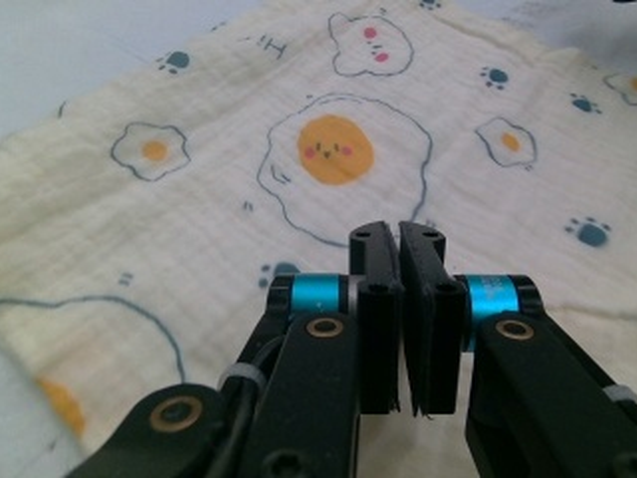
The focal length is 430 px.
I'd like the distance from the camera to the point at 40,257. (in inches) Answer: 6.2 in.
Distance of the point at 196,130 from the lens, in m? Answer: 0.195 m.
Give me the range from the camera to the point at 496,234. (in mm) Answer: 162 mm.
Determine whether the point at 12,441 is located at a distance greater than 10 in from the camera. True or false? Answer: False.
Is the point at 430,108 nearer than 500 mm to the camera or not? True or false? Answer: True.
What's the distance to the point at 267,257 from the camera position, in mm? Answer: 156 mm.
